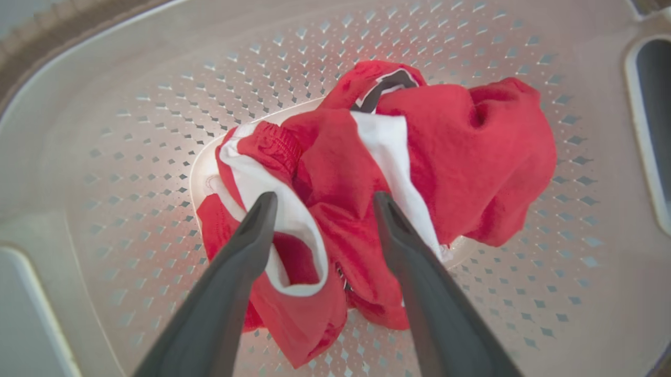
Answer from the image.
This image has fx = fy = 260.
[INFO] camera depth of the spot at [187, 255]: 18 centimetres.
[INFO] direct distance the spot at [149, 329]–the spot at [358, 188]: 14 centimetres.
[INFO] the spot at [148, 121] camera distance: 14 centimetres.
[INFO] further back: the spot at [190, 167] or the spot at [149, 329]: The spot at [190, 167].
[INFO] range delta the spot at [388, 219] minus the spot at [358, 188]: -4 centimetres.
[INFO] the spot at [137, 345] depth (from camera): 13 centimetres.
